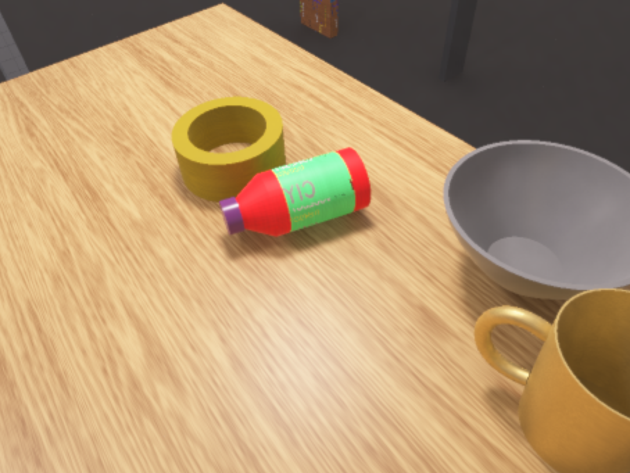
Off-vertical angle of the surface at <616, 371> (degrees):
4
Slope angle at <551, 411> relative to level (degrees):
87
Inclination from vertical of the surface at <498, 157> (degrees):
21
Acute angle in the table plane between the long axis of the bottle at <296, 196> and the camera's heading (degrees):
69
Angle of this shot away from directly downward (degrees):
41
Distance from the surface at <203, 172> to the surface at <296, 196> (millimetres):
97
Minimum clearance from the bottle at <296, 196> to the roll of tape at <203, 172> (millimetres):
14
